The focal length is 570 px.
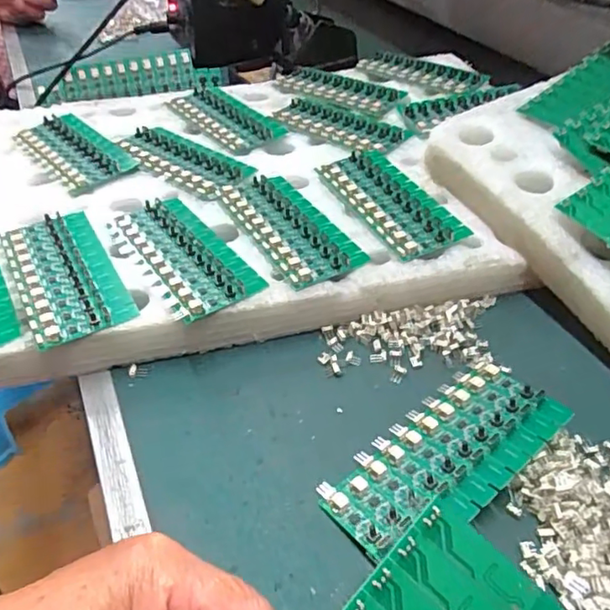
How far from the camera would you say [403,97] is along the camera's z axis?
59.9cm

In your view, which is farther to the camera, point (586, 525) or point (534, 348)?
point (534, 348)

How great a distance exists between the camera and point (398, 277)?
0.39 metres

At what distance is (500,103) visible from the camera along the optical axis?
485mm

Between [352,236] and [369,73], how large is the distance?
0.30 meters

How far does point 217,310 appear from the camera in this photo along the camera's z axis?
370 millimetres

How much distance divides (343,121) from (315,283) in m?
0.24

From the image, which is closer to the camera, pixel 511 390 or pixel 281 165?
pixel 511 390

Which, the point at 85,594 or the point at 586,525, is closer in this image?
the point at 85,594

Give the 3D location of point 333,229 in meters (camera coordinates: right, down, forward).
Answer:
(0.022, -0.057, 0.434)

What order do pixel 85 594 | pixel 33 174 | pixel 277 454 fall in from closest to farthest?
pixel 85 594
pixel 277 454
pixel 33 174

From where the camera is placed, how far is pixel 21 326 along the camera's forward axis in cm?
35.8

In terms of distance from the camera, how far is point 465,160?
1.443 ft

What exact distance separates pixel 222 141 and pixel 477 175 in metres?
0.24

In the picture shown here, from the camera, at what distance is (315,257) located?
15.97 inches

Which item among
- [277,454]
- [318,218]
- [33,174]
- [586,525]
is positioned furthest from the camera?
[33,174]

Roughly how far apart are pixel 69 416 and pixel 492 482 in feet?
3.96

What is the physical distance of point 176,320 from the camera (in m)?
0.36

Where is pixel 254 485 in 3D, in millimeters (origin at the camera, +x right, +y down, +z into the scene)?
(-28, 99, 314)

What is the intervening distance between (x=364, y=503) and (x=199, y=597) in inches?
4.83

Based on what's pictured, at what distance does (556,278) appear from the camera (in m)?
0.38

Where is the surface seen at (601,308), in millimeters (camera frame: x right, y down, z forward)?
(184, 2, 355)

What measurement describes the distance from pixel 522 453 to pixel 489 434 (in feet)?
0.06
